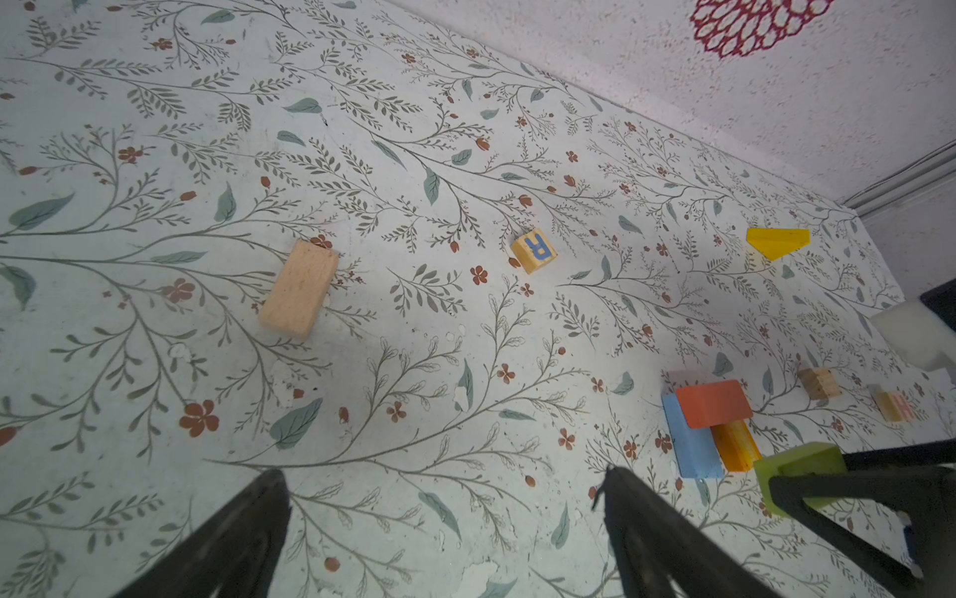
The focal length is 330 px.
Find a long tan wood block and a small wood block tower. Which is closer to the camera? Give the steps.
Long tan wood block: at (298, 290), depth: about 21.8 cm
Small wood block tower: at (711, 413), depth: about 26.3 cm
Comparison: 21.8 < 26.3
Answer: long tan wood block
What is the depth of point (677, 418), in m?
0.28
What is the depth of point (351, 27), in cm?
36.6
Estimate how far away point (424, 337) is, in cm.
24.7
